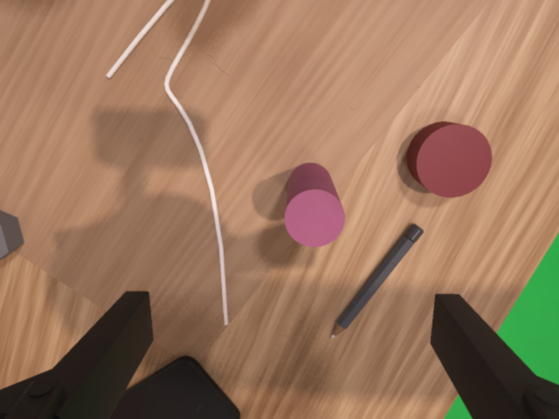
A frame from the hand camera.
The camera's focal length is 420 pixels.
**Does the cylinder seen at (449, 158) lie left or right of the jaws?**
Confirmed: right.

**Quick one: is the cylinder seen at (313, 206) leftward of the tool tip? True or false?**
False

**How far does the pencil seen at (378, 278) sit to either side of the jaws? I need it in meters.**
Approximately 0.058 meters to the right.

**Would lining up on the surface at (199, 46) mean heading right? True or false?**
False

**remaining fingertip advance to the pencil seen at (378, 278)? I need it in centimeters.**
Looks like 13.9 centimeters.

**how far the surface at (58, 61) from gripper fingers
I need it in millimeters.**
Close to 225 millimeters.

